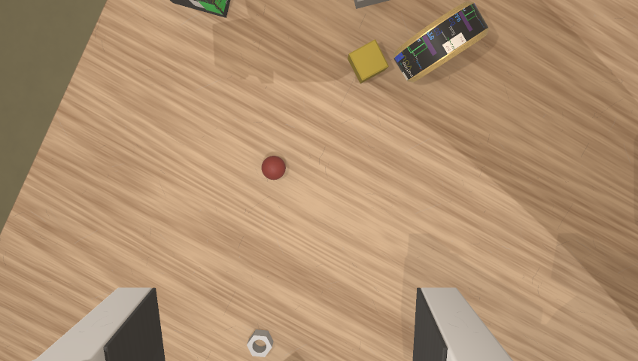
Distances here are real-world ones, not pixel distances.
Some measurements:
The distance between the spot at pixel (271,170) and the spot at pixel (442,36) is 20.7 cm.
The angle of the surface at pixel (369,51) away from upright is 90°.
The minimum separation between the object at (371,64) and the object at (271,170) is 11.7 cm.
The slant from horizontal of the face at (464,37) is 9°.
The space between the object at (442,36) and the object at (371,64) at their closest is 0.7 cm.
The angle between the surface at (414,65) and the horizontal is 58°.
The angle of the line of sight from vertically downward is 8°.
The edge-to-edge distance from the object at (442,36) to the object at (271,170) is 15.2 cm.
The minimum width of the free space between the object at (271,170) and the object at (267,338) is 18.3 cm.
